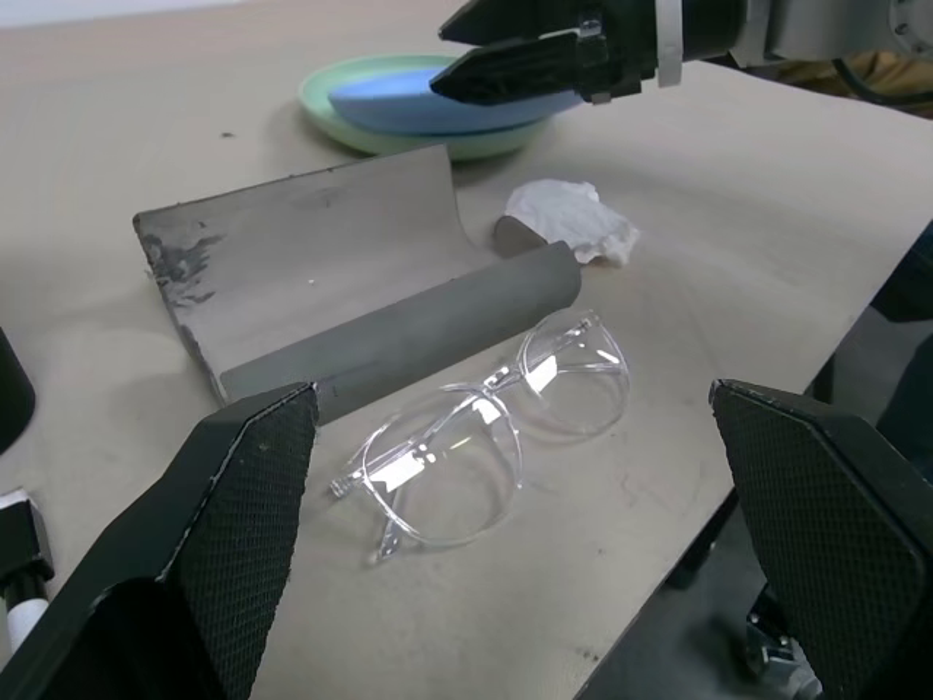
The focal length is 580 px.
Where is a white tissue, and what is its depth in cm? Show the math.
Pixel: (559, 210)
Edges: (524, 185), (631, 251)
Size in the image = sqrt((631 - 524)^2 + (251 - 185)^2) = 126 px
Actual size: about 6.3 cm
Depth = focal length * actual size / size in the image = 580 * 6.3 / 126 = 29.0 cm
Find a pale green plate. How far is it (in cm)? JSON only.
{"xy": [474, 146], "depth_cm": 35.5}
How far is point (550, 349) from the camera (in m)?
0.244
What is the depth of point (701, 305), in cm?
27.5
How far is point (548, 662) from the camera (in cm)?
14.9
